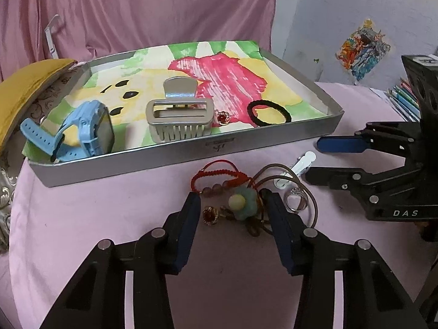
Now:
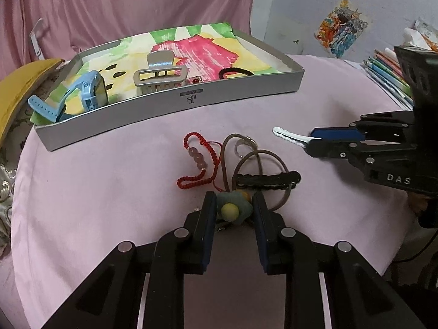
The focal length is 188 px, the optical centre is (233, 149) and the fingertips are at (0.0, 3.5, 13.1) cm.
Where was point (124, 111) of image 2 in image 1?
[133, 159]
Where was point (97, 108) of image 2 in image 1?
[98, 155]
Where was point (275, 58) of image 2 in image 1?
[307, 89]
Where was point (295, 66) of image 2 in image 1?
[331, 103]
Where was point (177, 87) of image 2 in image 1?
[201, 134]
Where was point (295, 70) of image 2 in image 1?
[333, 111]
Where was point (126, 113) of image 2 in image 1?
[134, 160]
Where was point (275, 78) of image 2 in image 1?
[312, 124]
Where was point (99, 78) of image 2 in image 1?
[102, 111]
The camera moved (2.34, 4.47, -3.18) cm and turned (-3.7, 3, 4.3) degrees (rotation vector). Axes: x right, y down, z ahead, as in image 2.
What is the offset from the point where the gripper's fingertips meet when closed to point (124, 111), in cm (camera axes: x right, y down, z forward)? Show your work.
In image 1: (133, 159)
Lens distortion: too large to triangulate
Estimated depth ≈ 17.1 cm
Right of the camera ≈ -11.5 cm
Down from the camera ≈ -4.1 cm
From the fingertips = (right, down, depth) - fingertips = (-11.5, -4.1, 17.1) - (0.0, 3.5, 13.1) = (-11.5, -7.6, 4.0) cm
If I closed now, would that point be between the fingertips? no
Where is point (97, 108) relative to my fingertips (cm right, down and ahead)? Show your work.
In image 1: (98, 155)
Lens distortion: too large to triangulate
Estimated depth ≈ 15.1 cm
Right of the camera ≈ -14.0 cm
Down from the camera ≈ -4.2 cm
From the fingertips = (right, down, depth) - fingertips = (-14.0, -4.2, 15.1) - (0.0, 3.5, 13.1) = (-14.0, -7.7, 2.0) cm
If I closed now, would that point be between the fingertips? no
